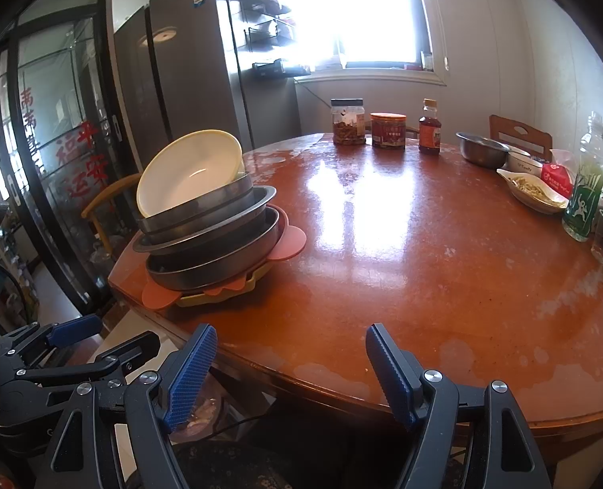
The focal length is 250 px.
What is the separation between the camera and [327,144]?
69.0 cm

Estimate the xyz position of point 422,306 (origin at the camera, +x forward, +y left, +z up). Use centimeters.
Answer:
(18.7, -10.3, -5.1)

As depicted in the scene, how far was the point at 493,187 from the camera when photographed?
0.38m

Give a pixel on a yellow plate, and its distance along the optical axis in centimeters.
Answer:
[222,294], 18.4 centimeters

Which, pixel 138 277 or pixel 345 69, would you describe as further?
pixel 345 69

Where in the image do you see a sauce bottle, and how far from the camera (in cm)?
[430, 129], 52.5 cm

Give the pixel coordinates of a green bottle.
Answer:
[585, 188]

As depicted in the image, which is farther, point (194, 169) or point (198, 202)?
point (194, 169)

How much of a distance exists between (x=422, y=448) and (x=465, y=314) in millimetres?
171

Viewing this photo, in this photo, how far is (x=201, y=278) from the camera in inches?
6.90

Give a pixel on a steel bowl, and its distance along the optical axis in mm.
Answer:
[483, 149], 456 mm

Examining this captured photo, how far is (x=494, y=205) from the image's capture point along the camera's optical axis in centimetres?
32.3

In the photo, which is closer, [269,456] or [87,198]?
[269,456]

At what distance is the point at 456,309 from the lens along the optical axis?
0.581ft

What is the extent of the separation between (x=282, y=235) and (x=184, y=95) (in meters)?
1.16

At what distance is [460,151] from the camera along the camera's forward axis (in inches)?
24.16

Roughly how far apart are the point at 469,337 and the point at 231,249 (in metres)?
0.20

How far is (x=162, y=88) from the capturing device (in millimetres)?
955

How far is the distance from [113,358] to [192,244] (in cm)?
9.9

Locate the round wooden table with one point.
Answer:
[398,248]

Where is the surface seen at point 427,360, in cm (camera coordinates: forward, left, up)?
(14.6, -9.2, -8.2)

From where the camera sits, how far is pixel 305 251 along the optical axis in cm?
26.6
